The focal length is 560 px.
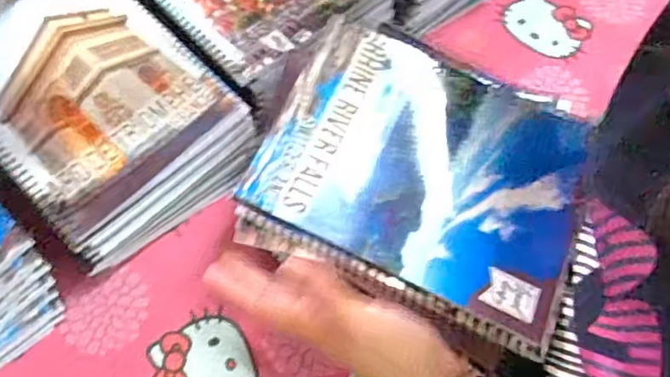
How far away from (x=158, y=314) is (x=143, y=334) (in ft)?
0.06

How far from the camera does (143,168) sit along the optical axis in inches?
14.82

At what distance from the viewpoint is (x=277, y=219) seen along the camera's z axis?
35.4 cm

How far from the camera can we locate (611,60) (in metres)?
0.57

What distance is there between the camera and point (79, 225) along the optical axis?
353 mm

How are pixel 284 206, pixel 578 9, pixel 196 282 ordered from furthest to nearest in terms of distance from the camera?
pixel 578 9 → pixel 196 282 → pixel 284 206

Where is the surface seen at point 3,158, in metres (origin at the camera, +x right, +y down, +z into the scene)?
(-0.227, -0.020, 0.363)

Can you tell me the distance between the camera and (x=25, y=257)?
0.35 meters

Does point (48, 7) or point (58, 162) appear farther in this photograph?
point (48, 7)

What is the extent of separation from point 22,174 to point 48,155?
21 mm

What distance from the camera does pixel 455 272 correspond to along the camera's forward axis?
1.155 ft

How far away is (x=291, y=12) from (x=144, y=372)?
298 millimetres

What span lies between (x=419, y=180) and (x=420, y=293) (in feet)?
0.23

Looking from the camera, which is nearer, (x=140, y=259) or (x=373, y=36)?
(x=373, y=36)

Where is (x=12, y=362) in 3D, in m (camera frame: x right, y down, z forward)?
(-0.233, 0.125, 0.389)

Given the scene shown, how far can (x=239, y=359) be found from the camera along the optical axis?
417mm

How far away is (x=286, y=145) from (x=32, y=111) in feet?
0.61

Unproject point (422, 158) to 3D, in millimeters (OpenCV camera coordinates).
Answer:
(55, -20, 375)

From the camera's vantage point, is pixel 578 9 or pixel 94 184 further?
pixel 578 9

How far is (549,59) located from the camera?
1.870 feet

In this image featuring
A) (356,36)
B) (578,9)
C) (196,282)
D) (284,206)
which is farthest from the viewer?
(578,9)

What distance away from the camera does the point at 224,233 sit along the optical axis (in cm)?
45.8
